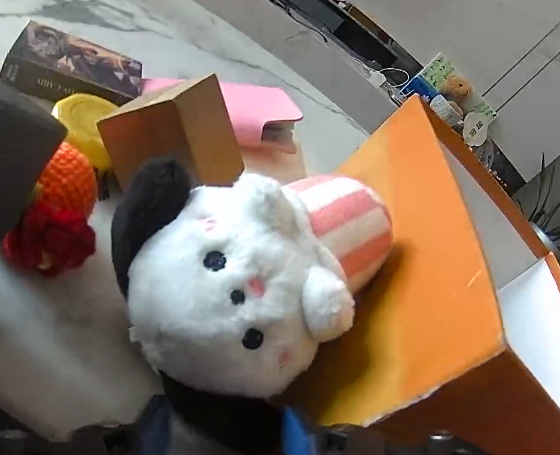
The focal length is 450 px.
Checking: how far is the white plush toy at (x=236, y=280) from my camera right now?
around 14.3 centimeters
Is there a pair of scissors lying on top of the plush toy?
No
depth of the orange box at (x=433, y=280)
around 16.0 centimeters
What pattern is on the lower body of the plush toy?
It has pink and white stripes.
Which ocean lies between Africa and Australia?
The Indian Ocean lies between Africa and Australia.
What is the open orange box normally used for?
Holding or storing things
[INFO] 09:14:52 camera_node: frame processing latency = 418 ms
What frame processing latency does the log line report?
The log line reports a latency of 418 ms.
